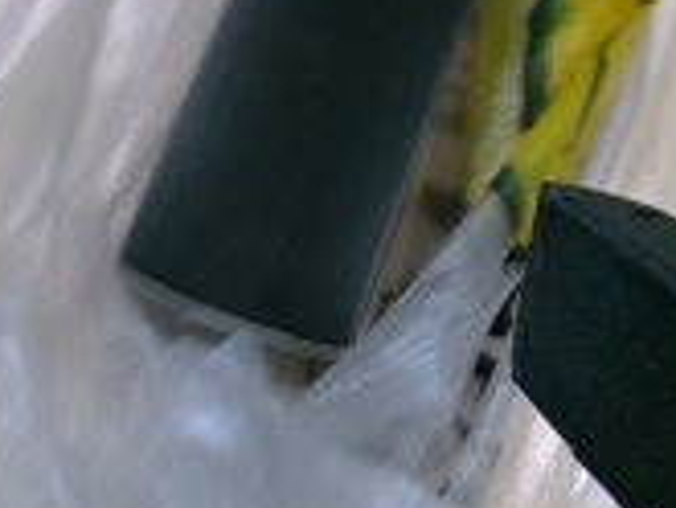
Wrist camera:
Prompt: Depth of the point at [305, 100] from the viewer in mm? Roughly is fine.
Response: 185

Prompt: More than 100 mm between the camera and the point at [469, 378]?
Response: yes

Prompt: I'd like to know which is nearer the camera: the point at [669, 280] or the point at [477, 88].
Response: point at [669, 280]

Prompt: Which is closer: the point at [645, 223], the point at [309, 415]?
Response: point at [645, 223]

Prompt: What's the distance to the point at [649, 497] from the camera position in mm? Roughly is fine.
Response: 93

